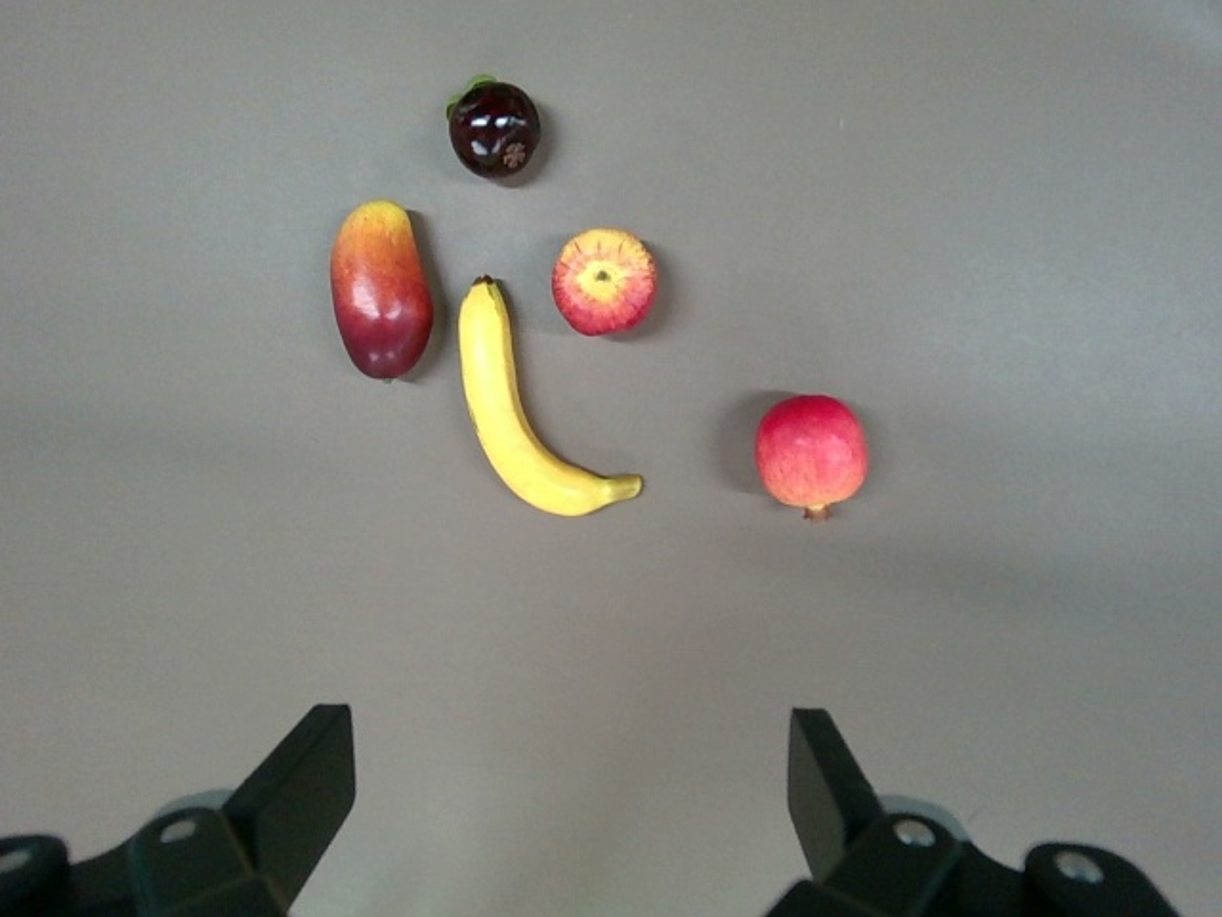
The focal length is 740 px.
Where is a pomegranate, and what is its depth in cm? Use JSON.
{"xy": [812, 457], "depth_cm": 47.9}
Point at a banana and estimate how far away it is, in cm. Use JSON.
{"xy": [554, 486], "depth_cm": 53.7}
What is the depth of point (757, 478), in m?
0.56
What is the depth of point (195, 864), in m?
0.10
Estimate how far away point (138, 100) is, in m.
0.54
